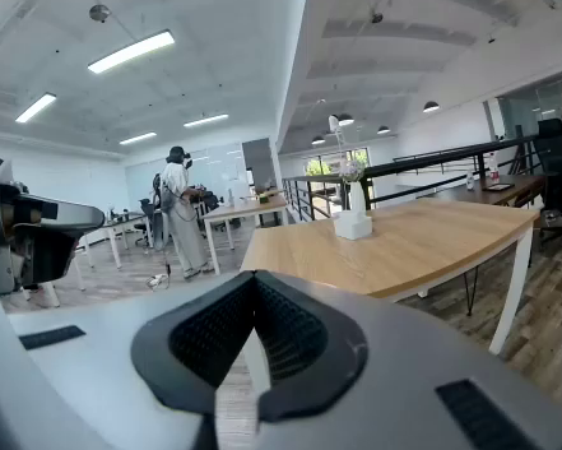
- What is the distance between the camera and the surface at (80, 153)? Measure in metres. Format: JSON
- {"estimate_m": 3.47}
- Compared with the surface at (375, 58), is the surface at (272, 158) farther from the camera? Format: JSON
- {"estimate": true}
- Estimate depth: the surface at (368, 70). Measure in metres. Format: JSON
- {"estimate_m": 3.81}
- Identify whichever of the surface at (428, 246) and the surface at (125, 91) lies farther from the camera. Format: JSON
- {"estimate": "surface at (125, 91)"}
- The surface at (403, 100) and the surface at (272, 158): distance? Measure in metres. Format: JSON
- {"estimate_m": 5.03}
